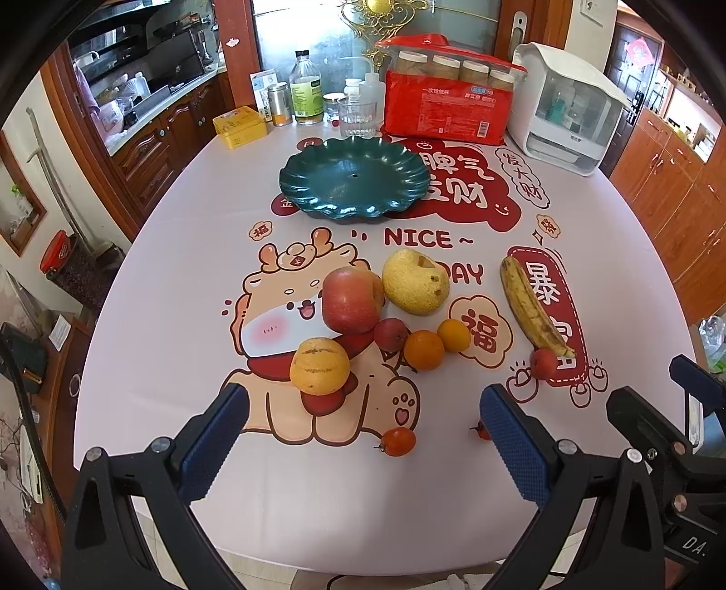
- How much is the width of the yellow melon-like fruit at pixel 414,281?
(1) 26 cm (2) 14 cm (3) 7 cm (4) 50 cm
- (3)
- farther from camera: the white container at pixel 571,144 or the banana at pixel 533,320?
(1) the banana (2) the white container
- (2)
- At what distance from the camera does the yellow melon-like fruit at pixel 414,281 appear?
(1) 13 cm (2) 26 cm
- (2)
